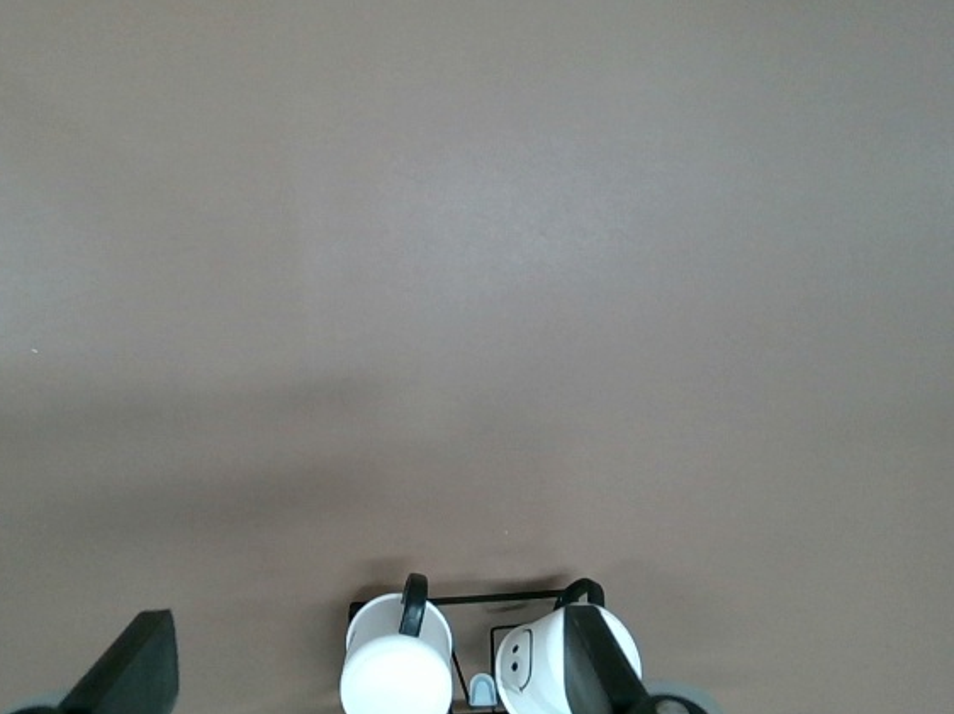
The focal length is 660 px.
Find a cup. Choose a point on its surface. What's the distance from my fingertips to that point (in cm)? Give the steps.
Where the fingertips would meet: at (371, 618), depth: about 16.4 cm
Cup: at (398, 665), depth: about 49.6 cm
Ahead = object depth - fingertip depth = 49.6 - 16.4 = 33.2 cm
Right of the fingertips: about -0.2 cm
Down from the fingertips: about 15.7 cm
Total distance = sqrt(ahead^2 + right^2 + down^2) = sqrt(33.2^2 + (-0.2)^2 + 15.7^2) = 36.7 cm
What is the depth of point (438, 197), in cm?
59.1
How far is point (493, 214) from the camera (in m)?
0.59
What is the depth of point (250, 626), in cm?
65.1
